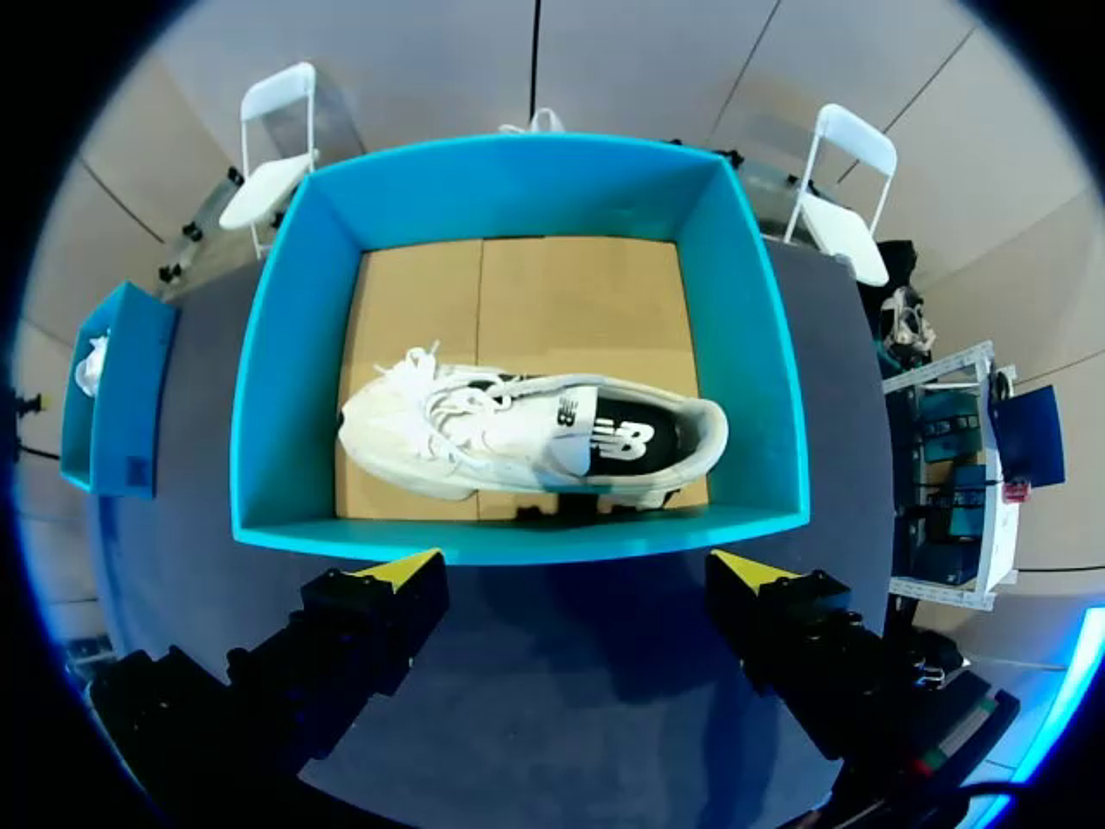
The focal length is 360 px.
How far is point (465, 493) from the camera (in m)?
0.251
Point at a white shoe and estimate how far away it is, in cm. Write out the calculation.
Location: (527, 434)
Edge pixels: (522, 493), (543, 375)
Size in the image = √((543 − 522)² + (493 − 375)²) = 120 px
Physical size ≈ 7.4 cm
Depth = focal length × physical size / size in the image = 360 × 7.4 / 120 = 22.2 cm
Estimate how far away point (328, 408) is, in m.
0.286
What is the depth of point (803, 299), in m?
0.385
